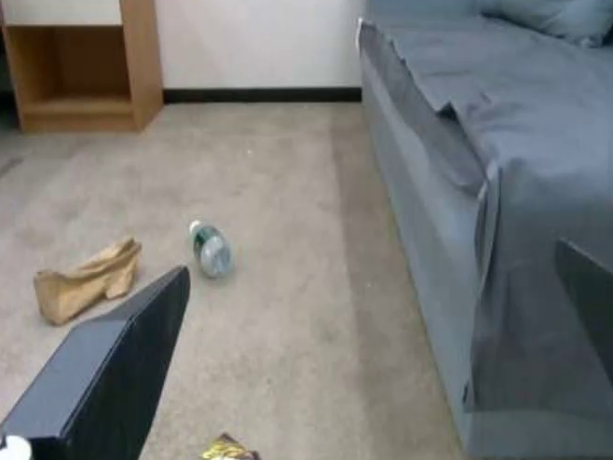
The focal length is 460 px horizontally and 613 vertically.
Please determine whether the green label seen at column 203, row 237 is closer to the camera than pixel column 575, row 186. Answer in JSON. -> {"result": false}
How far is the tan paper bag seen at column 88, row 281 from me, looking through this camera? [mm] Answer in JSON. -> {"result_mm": 842}
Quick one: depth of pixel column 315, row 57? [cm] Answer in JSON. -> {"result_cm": 185.1}
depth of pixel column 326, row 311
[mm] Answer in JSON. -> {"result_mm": 820}
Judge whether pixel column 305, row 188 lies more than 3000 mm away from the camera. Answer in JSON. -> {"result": false}
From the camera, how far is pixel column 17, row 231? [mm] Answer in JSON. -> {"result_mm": 1074}
